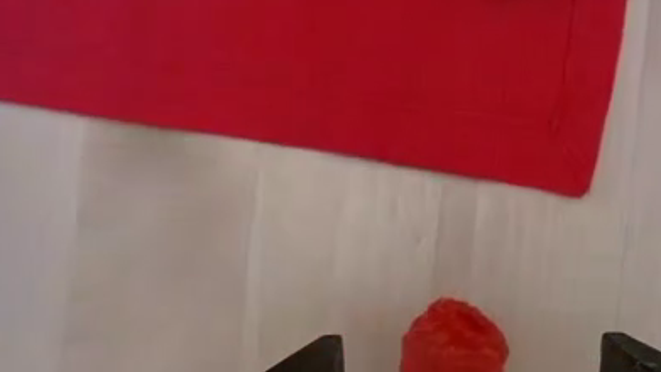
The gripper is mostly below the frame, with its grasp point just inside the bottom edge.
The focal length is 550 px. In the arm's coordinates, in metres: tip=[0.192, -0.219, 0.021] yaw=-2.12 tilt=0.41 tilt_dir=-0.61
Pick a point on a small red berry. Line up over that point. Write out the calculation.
Small red berry: at (453, 355)
Spot straight below the gripper: (455, 357)
Error right in the image ≈ 0.000 m
Error up in the image ≈ 0.000 m
Image right, in the arm's axes = (cos(yaw), sin(yaw)) = (cos(-2.12), sin(-2.12)) = (-0.522, -0.853)
Image up, in the arm's axes = (-sin(yaw), cos(yaw)) = (0.853, -0.522)
Move = error right × image right + error up × image up = 0.000 × (-0.522, -0.853) + 0.000 × (0.853, -0.522) = (0.000, 0.000) m
Goal = tip + move = (0.192, -0.219) + (0.000, 0.000) = (0.192, -0.219) m
Distance to move = √(0.000² + 0.000²) = 0.000 m
Lined up already (within 0.02 m)? 0.000 < 0.02, so yes
